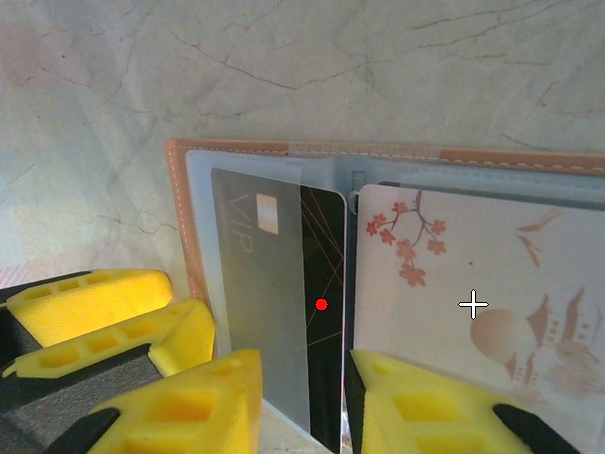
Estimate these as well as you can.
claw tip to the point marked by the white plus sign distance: 4.3 cm
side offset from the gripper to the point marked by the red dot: Right 0.5 cm
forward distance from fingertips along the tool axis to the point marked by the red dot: 1.8 cm
